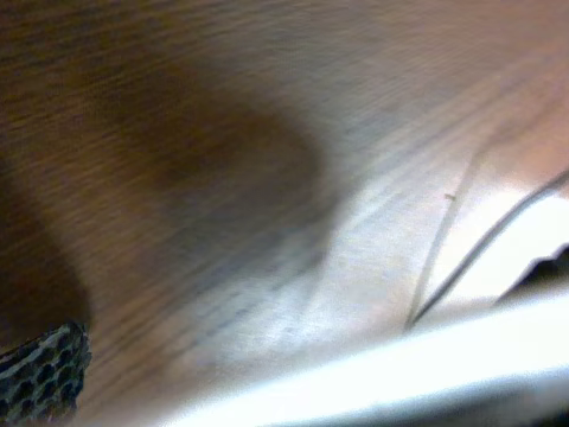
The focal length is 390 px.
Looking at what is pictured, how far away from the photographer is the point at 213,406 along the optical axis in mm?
148

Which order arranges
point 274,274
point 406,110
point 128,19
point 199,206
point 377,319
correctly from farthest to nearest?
point 377,319
point 406,110
point 274,274
point 199,206
point 128,19

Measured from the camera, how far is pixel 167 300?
11.5 cm

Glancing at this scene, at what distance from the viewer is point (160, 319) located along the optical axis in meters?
0.116

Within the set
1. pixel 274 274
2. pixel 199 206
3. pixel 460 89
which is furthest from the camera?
pixel 460 89

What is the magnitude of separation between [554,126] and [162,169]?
351mm

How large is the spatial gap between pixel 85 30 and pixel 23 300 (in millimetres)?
62

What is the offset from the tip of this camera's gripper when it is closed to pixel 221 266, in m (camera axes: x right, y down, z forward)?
(-0.017, -0.017, 0.030)

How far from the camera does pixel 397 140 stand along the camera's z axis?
0.562 feet

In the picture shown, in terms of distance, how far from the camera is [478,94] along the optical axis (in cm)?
21.0

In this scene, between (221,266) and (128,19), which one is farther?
(221,266)

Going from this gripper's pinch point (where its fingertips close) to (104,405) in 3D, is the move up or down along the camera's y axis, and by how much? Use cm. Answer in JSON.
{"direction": "down", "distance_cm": 2.3}

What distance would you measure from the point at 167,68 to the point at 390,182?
11.8 cm

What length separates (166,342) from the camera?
0.395 feet

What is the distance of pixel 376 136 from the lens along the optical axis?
0.522ft

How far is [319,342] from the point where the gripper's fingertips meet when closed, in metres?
0.096

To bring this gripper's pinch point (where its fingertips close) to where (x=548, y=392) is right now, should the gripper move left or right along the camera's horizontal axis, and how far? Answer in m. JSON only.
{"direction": "right", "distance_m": 0.052}

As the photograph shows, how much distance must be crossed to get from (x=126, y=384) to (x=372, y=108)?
0.130 metres

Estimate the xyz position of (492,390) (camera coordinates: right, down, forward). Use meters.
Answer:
(0.044, 0.038, 0.083)

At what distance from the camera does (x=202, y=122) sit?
103 millimetres

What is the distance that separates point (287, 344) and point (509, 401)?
3.99 inches

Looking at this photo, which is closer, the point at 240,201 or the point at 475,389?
the point at 475,389

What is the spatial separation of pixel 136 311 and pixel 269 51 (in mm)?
84

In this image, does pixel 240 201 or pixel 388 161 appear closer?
pixel 240 201

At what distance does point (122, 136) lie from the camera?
0.090 metres

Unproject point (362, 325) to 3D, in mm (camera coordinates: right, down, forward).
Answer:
(42, 61, 210)

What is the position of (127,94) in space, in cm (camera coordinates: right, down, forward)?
(-3.6, -2.7, 8.8)
